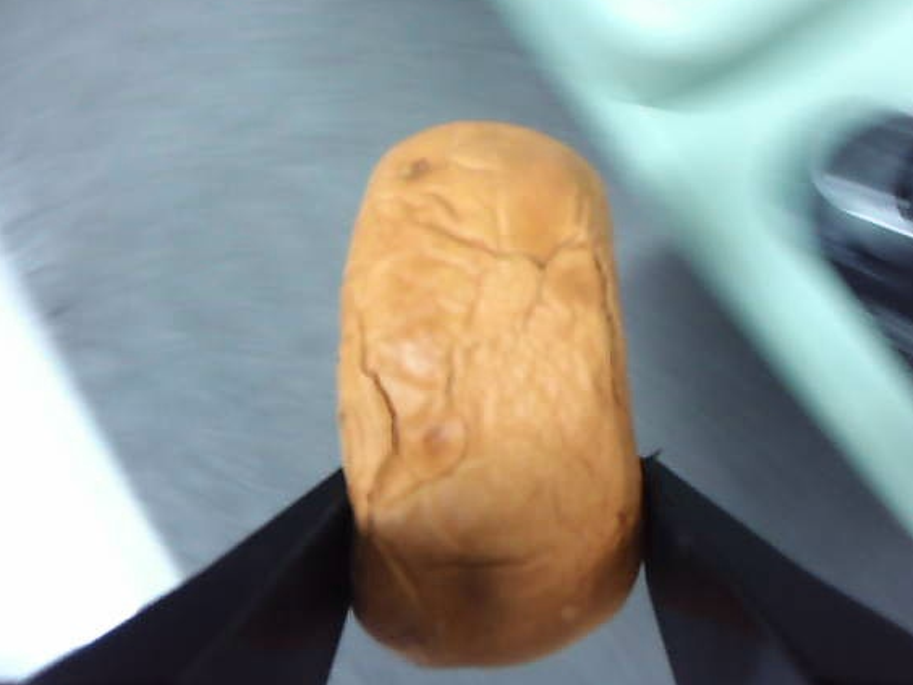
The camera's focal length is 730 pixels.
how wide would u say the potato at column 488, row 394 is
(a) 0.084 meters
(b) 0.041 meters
b
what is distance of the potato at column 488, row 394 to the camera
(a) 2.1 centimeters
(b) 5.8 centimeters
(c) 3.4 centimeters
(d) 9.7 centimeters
d
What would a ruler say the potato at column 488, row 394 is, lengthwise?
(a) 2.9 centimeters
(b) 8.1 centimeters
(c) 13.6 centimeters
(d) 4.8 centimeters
b
